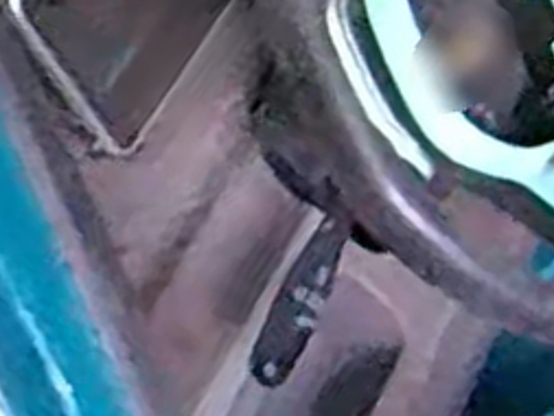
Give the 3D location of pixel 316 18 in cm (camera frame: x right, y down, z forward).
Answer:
(1.7, -8.2, 64.2)

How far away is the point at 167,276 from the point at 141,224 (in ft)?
0.178

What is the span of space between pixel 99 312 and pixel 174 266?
0.359 meters

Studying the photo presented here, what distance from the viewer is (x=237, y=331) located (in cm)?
79.8

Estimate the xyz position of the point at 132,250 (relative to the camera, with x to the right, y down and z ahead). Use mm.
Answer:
(-79, 23, 840)

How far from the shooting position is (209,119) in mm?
866

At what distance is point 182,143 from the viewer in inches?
34.13

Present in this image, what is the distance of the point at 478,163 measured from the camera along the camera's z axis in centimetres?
73.3

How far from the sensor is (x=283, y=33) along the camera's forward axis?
637 mm

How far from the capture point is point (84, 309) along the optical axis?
438 millimetres

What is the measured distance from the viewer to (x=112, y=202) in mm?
854

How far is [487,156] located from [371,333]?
0.558ft

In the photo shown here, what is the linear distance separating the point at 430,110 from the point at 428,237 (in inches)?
3.14

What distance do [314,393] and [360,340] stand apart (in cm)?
3.9

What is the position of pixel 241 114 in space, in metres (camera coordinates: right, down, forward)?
(-0.020, -0.053, 0.859)

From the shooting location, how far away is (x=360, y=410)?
33.63 inches

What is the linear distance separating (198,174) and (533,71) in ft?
0.648

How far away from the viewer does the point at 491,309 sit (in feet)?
2.247
